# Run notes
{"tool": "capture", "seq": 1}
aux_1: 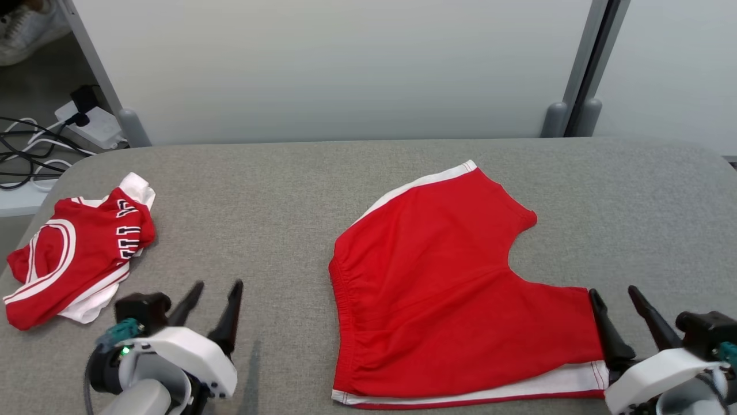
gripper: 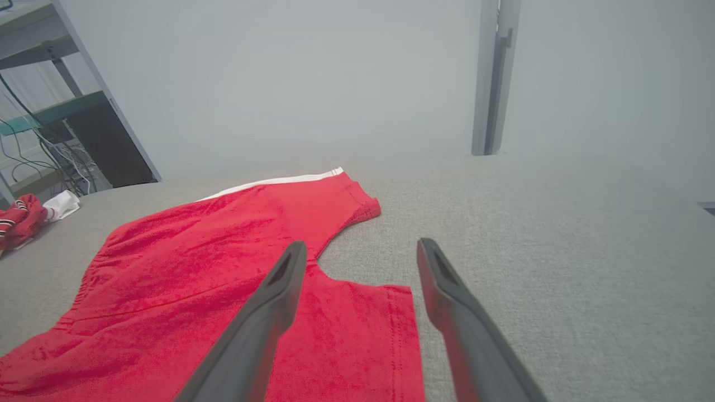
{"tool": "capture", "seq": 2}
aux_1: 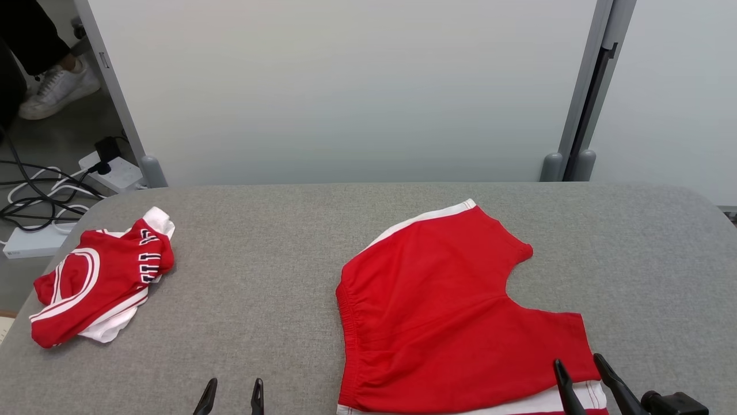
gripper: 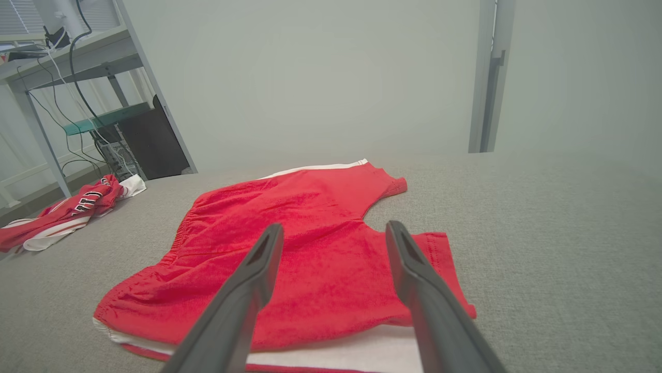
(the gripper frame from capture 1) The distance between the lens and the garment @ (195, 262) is 25.4 cm.
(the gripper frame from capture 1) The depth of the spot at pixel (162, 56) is 63.7 cm.
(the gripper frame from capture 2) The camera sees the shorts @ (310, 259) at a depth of 25.2 cm.
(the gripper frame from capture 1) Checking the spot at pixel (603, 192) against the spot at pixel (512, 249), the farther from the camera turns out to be the spot at pixel (603, 192).
